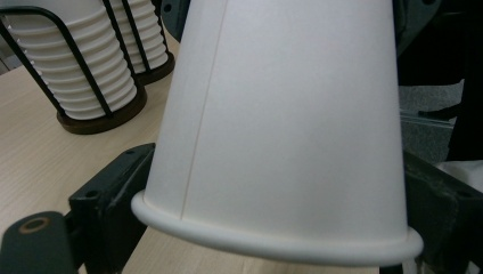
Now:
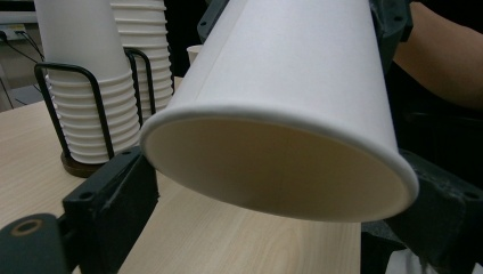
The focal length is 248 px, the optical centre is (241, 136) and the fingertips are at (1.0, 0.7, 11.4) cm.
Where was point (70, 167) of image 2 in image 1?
[67, 125]
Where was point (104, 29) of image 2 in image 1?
out of view
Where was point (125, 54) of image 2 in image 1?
out of view
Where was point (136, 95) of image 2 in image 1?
[117, 37]
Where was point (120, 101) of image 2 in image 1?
[99, 45]
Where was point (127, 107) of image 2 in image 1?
[109, 52]
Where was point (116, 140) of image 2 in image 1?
[107, 91]
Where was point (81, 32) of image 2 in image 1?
out of view
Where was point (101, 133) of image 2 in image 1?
[88, 84]
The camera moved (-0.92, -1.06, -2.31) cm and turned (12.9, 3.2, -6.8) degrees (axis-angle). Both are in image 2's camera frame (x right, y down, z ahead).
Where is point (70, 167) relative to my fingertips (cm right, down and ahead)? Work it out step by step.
Same point in image 1: (67, 125)
Lens distortion: small
Corrected for the turn = (67, 125) rotated by (-12.9, -3.2, 6.8) degrees = (44, 159)
Disparity in x = 44 − 70 = -26 px
Pixels from centre = 44 − 241 = -197 px
Depth = (focal length × move right − pixels from centre × move ahead) / disparity = (248 × (-0.92) − (-197) × (-2.31)) / (-26) = (-228.16 − 455.07) / (-26) = -683.23 / (-26) = 26.3 cm
Right of the camera ≈ -18.4 cm
Down from the camera ≈ 3.3 cm
Offset = (right, down, depth) − fingertips = (-18.4, 3.3, 26.3) − (1.0, 0.7, 11.4) = (-19.4, 2.6, 14.9) cm
Would the fingertips close on that exact spot? no
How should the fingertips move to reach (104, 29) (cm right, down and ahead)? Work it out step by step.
Same point in image 1: out of view, so can't triangulate
Depth by eye ≈ 23.0 cm
Right of the camera ≈ -12.9 cm
Down from the camera ≈ -10.1 cm
Offset = (right, down, depth) − fingertips = (-12.9, -10.1, 23.0) − (1.0, 0.7, 11.4) = (-13.9, -10.8, 11.6) cm
Would the fingertips close on that exact spot? no
